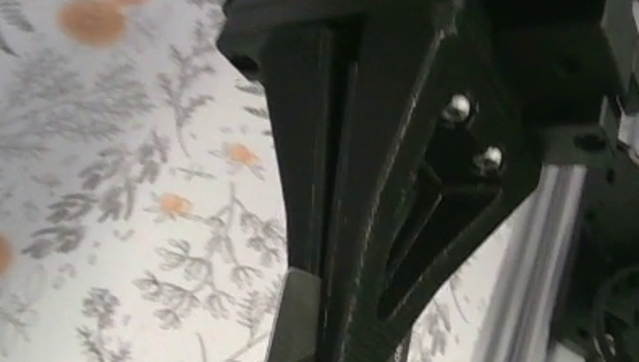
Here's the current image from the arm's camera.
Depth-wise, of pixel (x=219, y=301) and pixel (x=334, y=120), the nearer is pixel (x=334, y=120).
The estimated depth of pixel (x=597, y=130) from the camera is 16.7 cm.
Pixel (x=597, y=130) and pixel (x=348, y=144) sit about 6.3 cm from each other.
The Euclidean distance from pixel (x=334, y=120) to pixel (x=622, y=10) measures 7.0 cm.
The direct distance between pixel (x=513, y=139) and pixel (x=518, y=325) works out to 31.2 cm.
